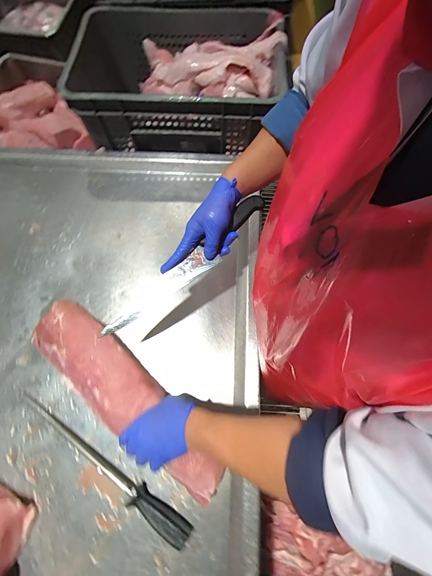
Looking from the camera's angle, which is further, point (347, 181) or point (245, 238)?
point (245, 238)

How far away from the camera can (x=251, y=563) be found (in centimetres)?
42.0

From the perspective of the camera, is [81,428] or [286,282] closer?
[286,282]

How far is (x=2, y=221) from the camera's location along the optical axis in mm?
664

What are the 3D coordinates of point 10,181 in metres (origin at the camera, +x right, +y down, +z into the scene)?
(-0.551, -0.285, 0.694)

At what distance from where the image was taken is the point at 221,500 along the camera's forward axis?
0.466 m

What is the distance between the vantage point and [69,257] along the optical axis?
63.1 centimetres

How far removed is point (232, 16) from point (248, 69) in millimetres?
202

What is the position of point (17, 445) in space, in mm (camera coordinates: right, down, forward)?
(-388, 308, 506)

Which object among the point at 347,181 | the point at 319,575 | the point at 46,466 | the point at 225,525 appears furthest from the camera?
the point at 319,575

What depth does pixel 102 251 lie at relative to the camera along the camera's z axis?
63.4cm

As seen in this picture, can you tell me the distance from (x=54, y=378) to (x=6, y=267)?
300mm

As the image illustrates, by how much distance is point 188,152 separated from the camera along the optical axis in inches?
26.87

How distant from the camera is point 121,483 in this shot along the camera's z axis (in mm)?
469

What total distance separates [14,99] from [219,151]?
103.7 centimetres

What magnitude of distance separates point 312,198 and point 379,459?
0.245m

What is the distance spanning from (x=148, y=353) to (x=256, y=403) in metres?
0.250

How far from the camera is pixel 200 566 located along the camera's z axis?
44.1cm

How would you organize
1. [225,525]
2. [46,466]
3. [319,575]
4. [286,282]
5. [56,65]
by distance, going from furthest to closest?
[56,65] → [319,575] → [46,466] → [225,525] → [286,282]

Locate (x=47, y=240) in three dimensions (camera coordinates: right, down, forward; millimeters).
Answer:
(-419, -119, 643)

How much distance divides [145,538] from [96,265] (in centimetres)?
54.8

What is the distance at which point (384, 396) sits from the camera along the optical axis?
0.749 ft

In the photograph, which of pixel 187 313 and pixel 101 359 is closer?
pixel 101 359
